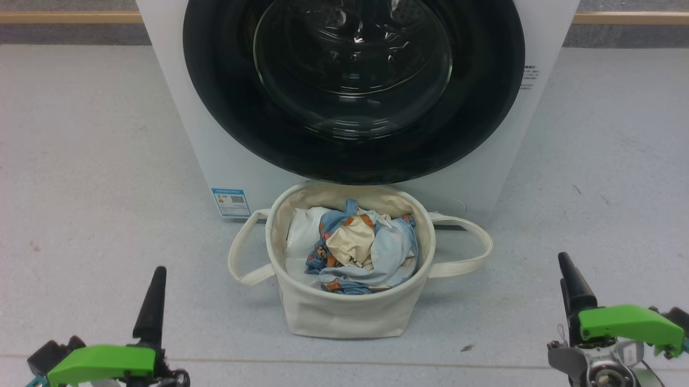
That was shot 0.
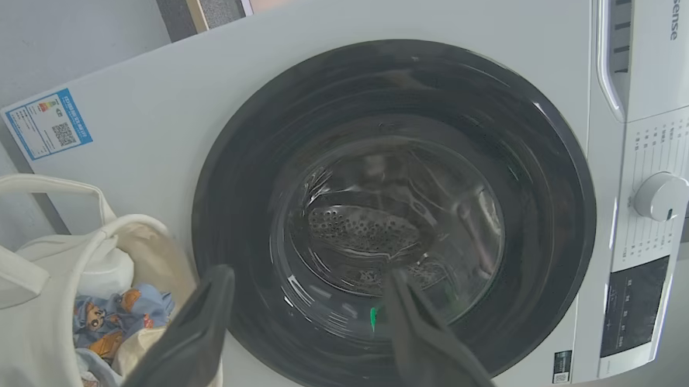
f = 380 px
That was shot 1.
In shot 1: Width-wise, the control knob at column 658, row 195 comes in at 2.4 inches.
